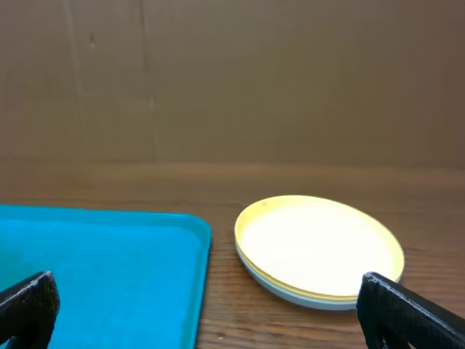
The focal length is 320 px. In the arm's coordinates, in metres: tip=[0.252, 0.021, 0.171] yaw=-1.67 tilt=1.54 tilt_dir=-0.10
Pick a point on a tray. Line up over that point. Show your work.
Tray: pixel (124, 257)
Spot straight below the gripper: below the picture
Gap right in the picture ≈ -0.104 m
Gap up in the picture ≈ 0.224 m
Picture right, in the arm's axes = (cos(yaw), sin(yaw)) = (cos(-1.67), sin(-1.67)) = (-0.099, -0.995)
Picture up, in the arm's axes = (-sin(yaw), cos(yaw)) = (0.995, -0.099)
Move = gap right * picture right + gap up * picture up = -0.104 * (-0.099, -0.995) + 0.224 * (0.995, -0.099) = (0.233, 0.081) m
Goal = tip + move = (0.252, 0.021) + (0.233, 0.081) = (0.485, 0.102) m
Distance to move = sqrt(0.233^2 + 0.081^2) = 0.247 m
Lined up already (within 0.02 m)? 0.247 >= 0.02, so no
